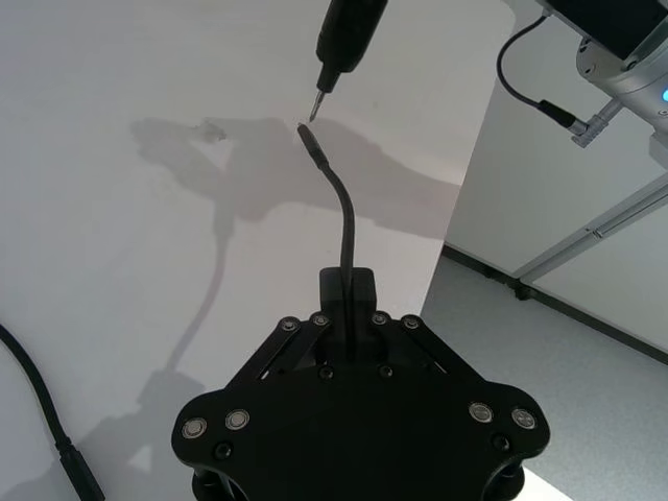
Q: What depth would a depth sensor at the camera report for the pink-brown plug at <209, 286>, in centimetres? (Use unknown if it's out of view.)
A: unknown
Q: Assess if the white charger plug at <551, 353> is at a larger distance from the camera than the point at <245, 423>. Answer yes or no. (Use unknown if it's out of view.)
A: unknown
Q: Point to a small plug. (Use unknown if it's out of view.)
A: <310, 141>
